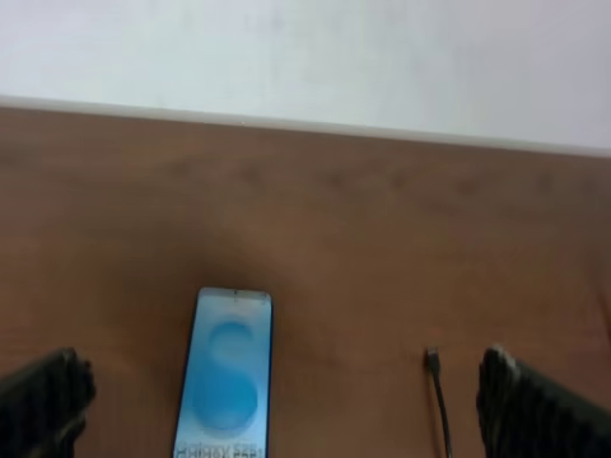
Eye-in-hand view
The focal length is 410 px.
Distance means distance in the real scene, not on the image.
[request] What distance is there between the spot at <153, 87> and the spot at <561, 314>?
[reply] 56.7 cm
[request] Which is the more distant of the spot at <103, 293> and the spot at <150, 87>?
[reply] the spot at <150, 87>
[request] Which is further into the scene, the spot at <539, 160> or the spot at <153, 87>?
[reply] the spot at <539, 160>
